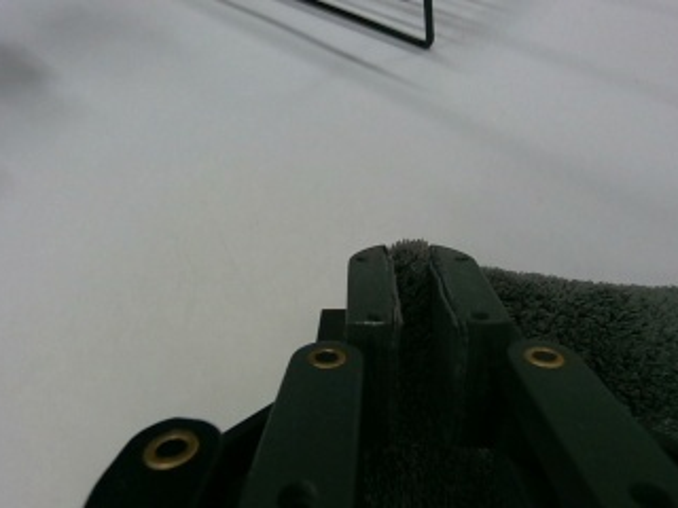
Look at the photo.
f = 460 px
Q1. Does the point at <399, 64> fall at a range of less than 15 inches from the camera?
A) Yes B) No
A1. A

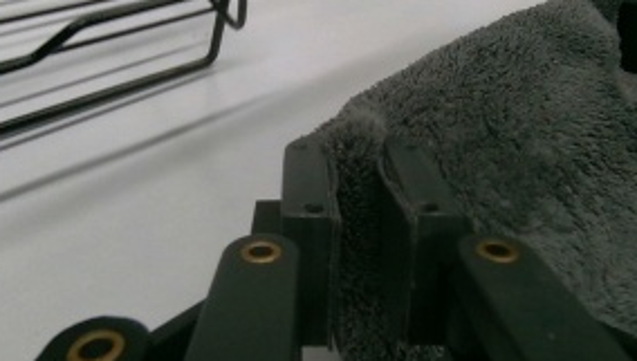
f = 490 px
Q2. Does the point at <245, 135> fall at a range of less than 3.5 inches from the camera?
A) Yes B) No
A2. B

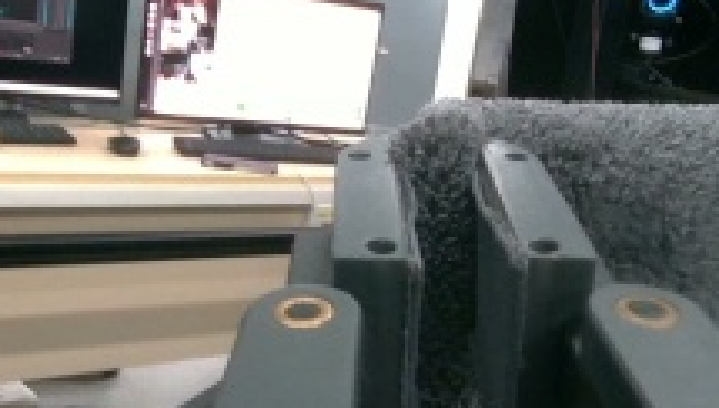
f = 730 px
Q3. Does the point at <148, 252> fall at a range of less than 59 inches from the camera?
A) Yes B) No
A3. A

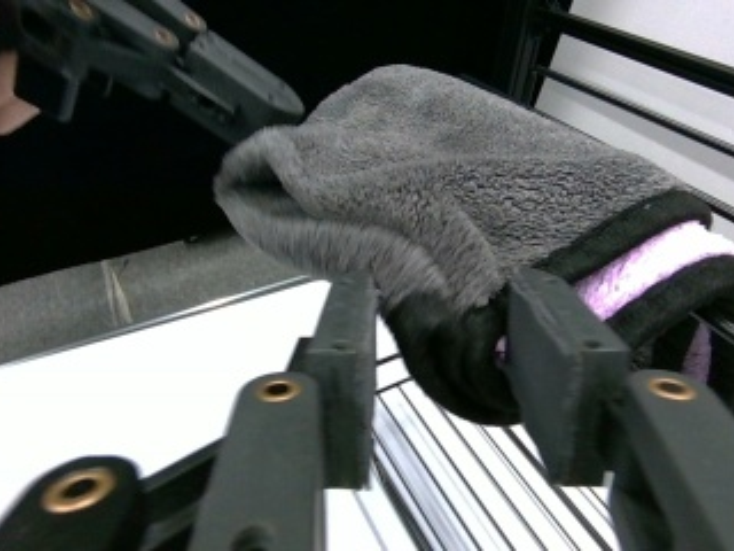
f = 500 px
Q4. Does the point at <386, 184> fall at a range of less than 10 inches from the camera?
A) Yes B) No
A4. A

